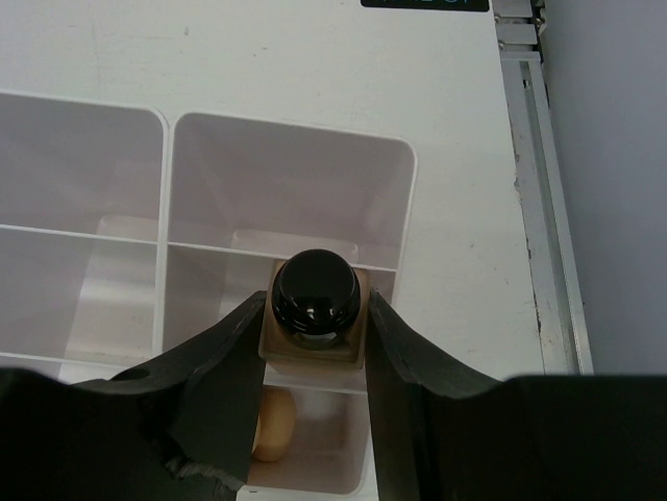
Suppose one were moved onto the camera's line of sight to the other, both keeping their distances. Which of the tan sponge @ (276,423) or the tan bottle @ (315,297) would do the blocking?

the tan bottle

Would the tan sponge @ (276,423) take up less of the picture if it were relocated to the tan bottle @ (315,297)'s position?

no

With pixel rows counted downward from the top edge, which has the larger row number, the tan sponge @ (276,423) or the tan bottle @ (315,297)?

the tan sponge

